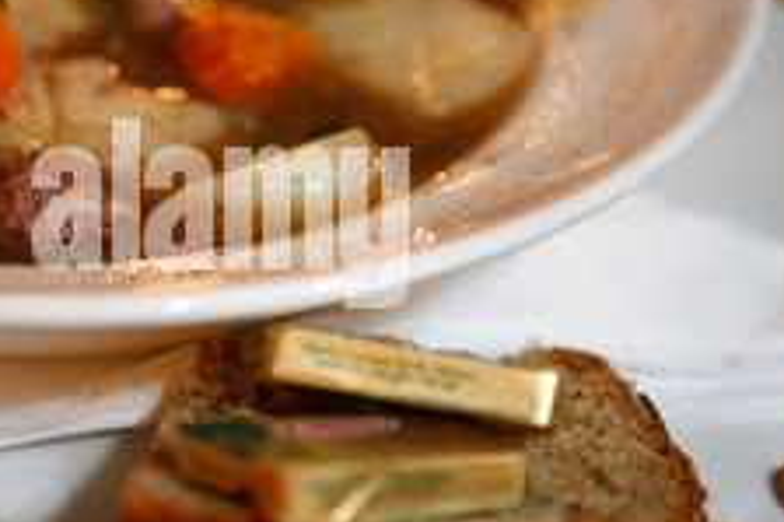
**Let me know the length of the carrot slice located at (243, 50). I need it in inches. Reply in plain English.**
Around 1.1 inches long.

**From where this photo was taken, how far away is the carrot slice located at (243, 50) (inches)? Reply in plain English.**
Depth: 17.5 inches.

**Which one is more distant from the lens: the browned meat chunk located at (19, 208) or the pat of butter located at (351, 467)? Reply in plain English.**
The browned meat chunk is the farther one.

